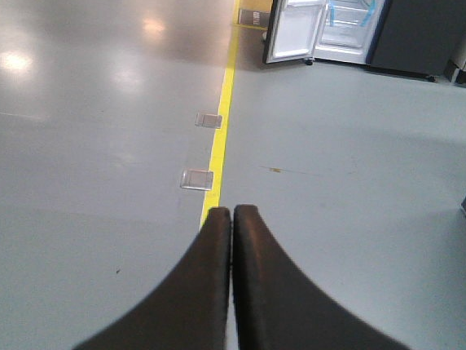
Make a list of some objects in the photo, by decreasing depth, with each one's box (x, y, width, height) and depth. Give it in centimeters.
- metal floor plate: [196, 113, 26, 16]; 190.2 cm
- metal floor plate: [181, 169, 32, 22]; 153.0 cm

